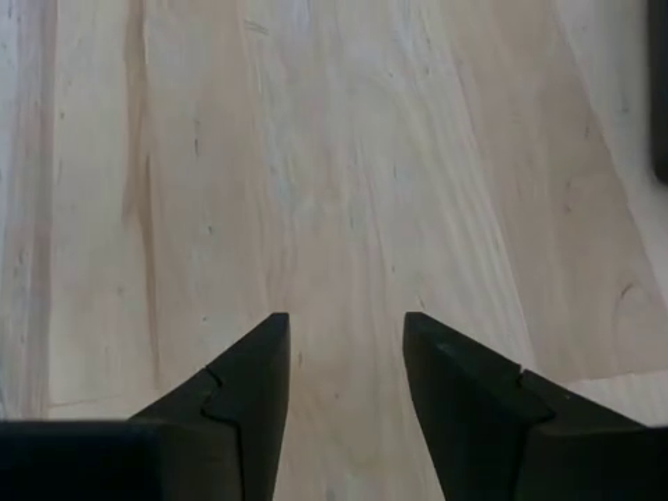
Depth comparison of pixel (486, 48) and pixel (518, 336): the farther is pixel (486, 48).
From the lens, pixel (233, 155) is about 19 centimeters away.
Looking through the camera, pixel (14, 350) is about 18 centimeters away.
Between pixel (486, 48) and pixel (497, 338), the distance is 12 centimeters.
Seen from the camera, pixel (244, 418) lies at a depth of 6 centimeters.
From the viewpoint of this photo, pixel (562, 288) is 17 centimeters away.
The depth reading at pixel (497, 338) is 16 centimeters.
